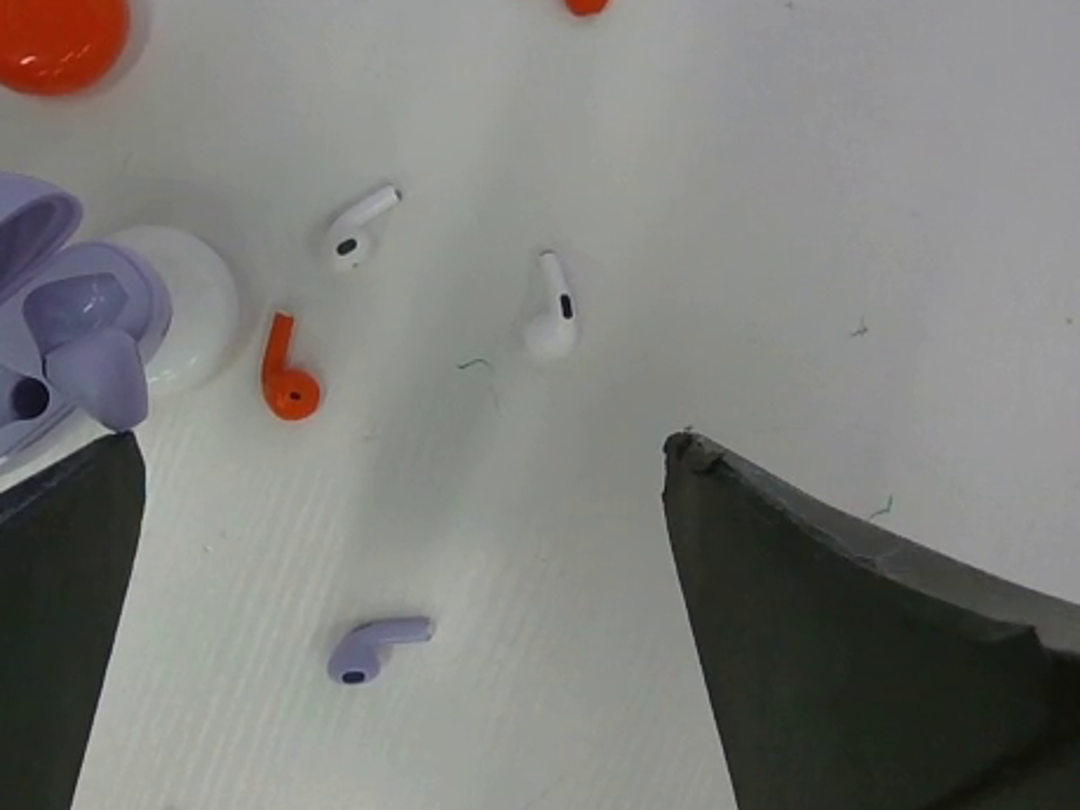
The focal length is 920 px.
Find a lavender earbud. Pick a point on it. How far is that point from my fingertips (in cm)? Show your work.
Where the fingertips would meet: pixel (401, 451), depth ≈ 14.9 cm
Lavender earbud: pixel (353, 663), depth ≈ 26.2 cm
Forward = object depth − fingertip depth = 26.2 − 14.9 = 11.3 cm
Right of the fingertips ≈ -1.5 cm
Down from the fingertips ≈ 7.3 cm
Total distance = √(forward² + right² + down²) = √(11.3² + (-1.5)² + 7.3²) = 13.5 cm
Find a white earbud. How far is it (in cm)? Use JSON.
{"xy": [348, 240], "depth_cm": 27.0}
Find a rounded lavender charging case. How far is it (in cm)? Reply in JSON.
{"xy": [8, 327], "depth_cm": 14.4}
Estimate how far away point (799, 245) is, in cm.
29.2
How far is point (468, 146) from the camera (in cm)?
28.6
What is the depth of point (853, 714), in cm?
8.7
